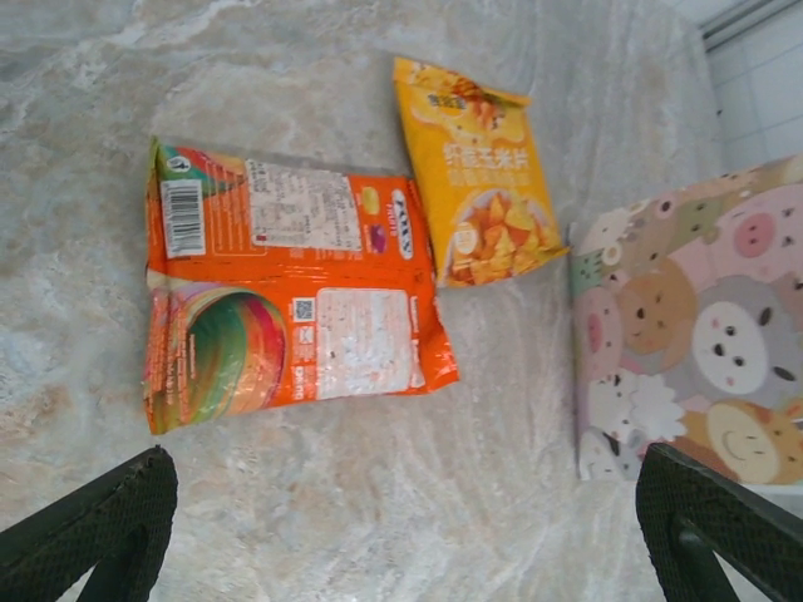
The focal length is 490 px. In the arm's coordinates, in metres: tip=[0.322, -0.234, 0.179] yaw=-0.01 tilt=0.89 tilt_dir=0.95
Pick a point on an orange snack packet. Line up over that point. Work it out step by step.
Orange snack packet: pixel (290, 314)
Where the gripper would land: (199, 435)
Error right in the image ~ 0.031 m
Error up in the image ~ 0.057 m
Image right, in the arm's axes = (cos(yaw), sin(yaw)) = (cos(-0.01), sin(-0.01)) = (1.000, -0.010)
Image up, in the arm's axes = (-sin(yaw), cos(yaw)) = (0.010, 1.000)
Move = error right * image right + error up * image up = 0.031 * (1.000, -0.010) + 0.057 * (0.010, 1.000) = (0.032, 0.057) m
Goal = tip + move = (0.322, -0.234) + (0.032, 0.057) = (0.354, -0.177) m
Length of the move = sqrt(0.032**2 + 0.057**2) = 0.065 m
Lined up already (within 0.02 m)? 0.065 >= 0.02, so no
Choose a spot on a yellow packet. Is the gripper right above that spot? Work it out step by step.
Yellow packet: pixel (483, 177)
Where the gripper would land: (199, 435)
Error right in the image ~ 0.167 m
Error up in the image ~ 0.168 m
Image right, in the arm's axes = (cos(yaw), sin(yaw)) = (cos(-0.01), sin(-0.01)) = (1.000, -0.010)
Image up, in the arm's axes = (-sin(yaw), cos(yaw)) = (0.010, 1.000)
Move = error right * image right + error up * image up = 0.167 * (1.000, -0.010) + 0.168 * (0.010, 1.000) = (0.169, 0.166) m
Goal = tip + move = (0.322, -0.234) + (0.169, 0.166) = (0.491, -0.068) m
Length of the move = sqrt(0.169**2 + 0.166**2) = 0.237 m
Lined up (within 0.02 m)? 0.237 >= 0.02, so no
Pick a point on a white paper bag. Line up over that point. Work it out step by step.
White paper bag: pixel (701, 364)
Where the gripper would land: (199, 435)
Error right in the image ~ 0.254 m
Error up in the image ~ 0.037 m
Image right, in the arm's axes = (cos(yaw), sin(yaw)) = (cos(-0.01), sin(-0.01)) = (1.000, -0.010)
Image up, in the arm's axes = (-sin(yaw), cos(yaw)) = (0.010, 1.000)
Move = error right * image right + error up * image up = 0.254 * (1.000, -0.010) + 0.037 * (0.010, 1.000) = (0.254, 0.034) m
Goal = tip + move = (0.322, -0.234) + (0.254, 0.034) = (0.576, -0.200) m
Length of the move = sqrt(0.254**2 + 0.034**2) = 0.256 m
Lined up already (within 0.02 m)? 0.256 >= 0.02, so no
